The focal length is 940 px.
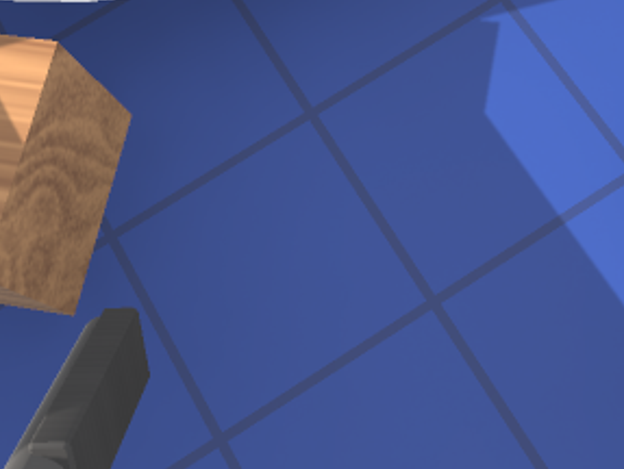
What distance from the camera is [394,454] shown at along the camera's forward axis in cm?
14.4

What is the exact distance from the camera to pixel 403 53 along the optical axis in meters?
0.162

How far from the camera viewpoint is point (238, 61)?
0.168m

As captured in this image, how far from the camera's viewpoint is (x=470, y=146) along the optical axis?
155 millimetres

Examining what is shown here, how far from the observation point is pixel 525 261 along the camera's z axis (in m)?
0.148

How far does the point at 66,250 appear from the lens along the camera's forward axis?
0.155m
